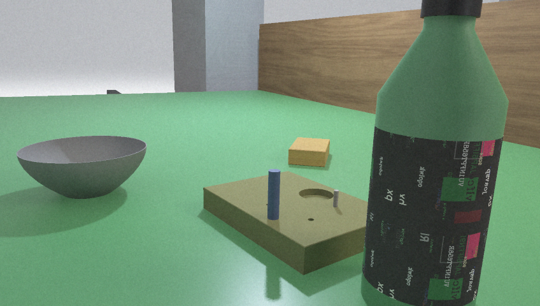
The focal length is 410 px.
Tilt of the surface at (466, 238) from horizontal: 90 degrees
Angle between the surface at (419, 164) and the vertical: 0 degrees
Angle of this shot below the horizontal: 14 degrees
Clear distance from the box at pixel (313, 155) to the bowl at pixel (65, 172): 191 millimetres
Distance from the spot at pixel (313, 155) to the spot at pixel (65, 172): 302 millimetres
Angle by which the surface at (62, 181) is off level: 56 degrees
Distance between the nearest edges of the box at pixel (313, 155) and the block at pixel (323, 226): 102 millimetres
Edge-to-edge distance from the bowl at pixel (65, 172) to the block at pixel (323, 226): 78 millimetres
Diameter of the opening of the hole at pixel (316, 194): 33 millimetres
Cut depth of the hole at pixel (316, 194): 7 millimetres
